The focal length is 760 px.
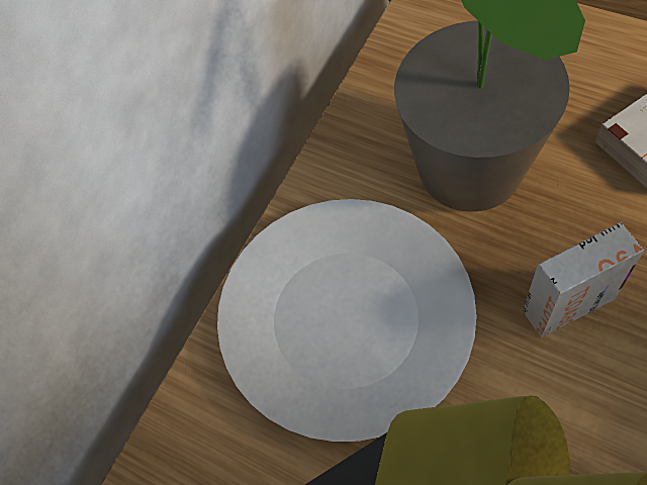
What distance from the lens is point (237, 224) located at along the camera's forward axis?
0.767m

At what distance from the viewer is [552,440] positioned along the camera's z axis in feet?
1.017

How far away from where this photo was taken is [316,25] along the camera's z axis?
76.3cm

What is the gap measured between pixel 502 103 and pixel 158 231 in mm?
294

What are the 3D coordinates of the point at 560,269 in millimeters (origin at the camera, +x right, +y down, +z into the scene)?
(171, 19, 558)

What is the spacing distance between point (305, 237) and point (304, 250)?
0.011 metres

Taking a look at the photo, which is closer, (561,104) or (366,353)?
(561,104)

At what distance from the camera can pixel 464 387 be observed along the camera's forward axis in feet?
2.038

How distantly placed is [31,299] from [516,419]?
1.130ft

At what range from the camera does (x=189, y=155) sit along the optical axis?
2.056ft

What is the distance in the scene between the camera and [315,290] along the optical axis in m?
0.669

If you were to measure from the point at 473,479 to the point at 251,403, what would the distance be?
34.7 cm

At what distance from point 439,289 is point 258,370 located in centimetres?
16.7

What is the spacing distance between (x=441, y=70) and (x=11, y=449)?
1.445 feet

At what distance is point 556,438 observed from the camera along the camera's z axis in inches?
12.31

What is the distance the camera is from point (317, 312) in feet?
2.163

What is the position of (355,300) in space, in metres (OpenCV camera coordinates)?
(0.027, 0.050, 0.661)

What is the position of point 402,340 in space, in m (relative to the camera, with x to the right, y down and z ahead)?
(0.066, 0.082, 0.640)

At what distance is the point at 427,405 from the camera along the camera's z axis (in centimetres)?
59.8
